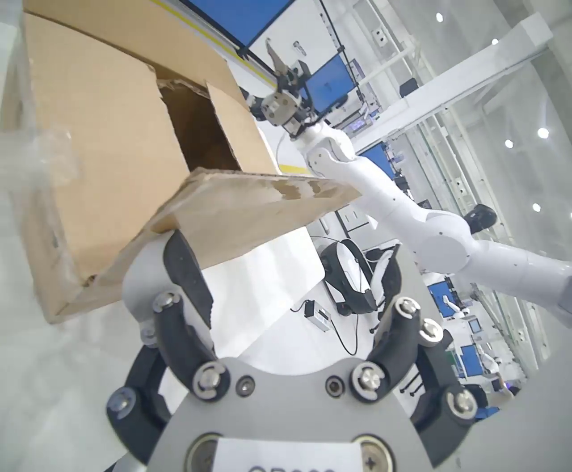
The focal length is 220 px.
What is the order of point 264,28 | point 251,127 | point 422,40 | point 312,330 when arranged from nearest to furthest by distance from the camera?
1. point 251,127
2. point 312,330
3. point 264,28
4. point 422,40

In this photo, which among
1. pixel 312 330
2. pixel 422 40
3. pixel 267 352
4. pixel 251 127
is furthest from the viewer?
pixel 422 40

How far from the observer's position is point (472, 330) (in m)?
4.530

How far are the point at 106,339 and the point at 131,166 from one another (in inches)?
8.00

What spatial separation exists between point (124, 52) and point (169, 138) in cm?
11.4

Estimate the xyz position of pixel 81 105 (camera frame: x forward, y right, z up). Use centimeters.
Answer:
(14.8, -15.9, 9.8)

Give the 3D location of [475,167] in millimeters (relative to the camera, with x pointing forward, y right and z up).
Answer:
(6738, 6075, 2259)

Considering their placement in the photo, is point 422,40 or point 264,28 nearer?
point 264,28

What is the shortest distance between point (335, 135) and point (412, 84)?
7.752 meters

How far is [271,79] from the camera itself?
3087 mm

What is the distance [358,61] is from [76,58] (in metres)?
8.018

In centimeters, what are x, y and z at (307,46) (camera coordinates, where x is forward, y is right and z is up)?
(285.9, 21.9, 265.2)

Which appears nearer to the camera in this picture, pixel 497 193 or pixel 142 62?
pixel 142 62

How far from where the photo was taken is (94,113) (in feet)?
0.507

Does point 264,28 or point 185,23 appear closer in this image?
point 185,23

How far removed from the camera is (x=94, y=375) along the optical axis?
211 mm

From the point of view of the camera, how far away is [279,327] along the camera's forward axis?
1.334m

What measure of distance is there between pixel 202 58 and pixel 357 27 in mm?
7935

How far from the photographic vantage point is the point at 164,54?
0.835 ft

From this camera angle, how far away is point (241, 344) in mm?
389

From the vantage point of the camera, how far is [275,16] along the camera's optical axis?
2.268m

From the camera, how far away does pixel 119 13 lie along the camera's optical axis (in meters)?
0.213

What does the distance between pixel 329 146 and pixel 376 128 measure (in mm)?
7165
